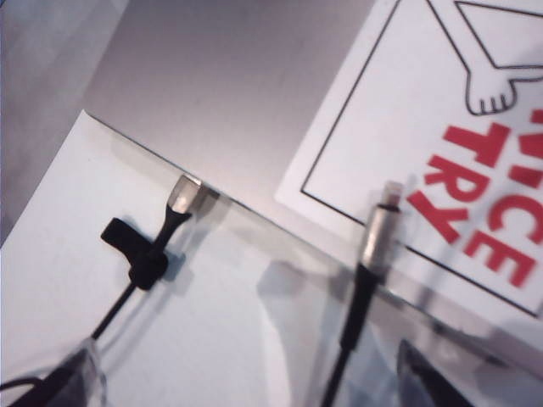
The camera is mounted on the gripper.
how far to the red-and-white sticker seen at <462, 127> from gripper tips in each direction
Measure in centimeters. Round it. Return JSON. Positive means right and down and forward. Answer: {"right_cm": 6, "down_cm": -4, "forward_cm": 5}
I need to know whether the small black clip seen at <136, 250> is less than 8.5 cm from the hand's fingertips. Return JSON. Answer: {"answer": false}
